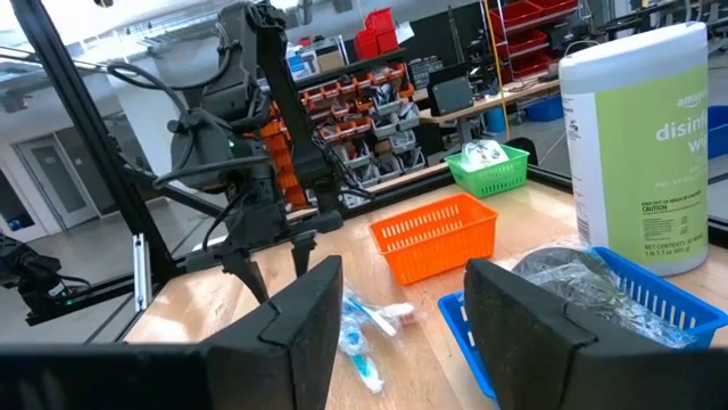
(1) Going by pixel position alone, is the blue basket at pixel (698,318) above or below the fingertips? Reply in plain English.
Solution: In the image, the blue basket at pixel (698,318) is below the fingertips.
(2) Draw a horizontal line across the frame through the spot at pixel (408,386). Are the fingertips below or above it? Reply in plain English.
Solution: In the frame, the fingertips are above the spot at pixel (408,386).
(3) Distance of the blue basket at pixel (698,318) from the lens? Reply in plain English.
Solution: The camera is 0.227 metres from the blue basket at pixel (698,318).
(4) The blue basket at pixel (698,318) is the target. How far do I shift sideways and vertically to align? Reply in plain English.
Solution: Jog 0.197 metres right and 0.089 metres down.
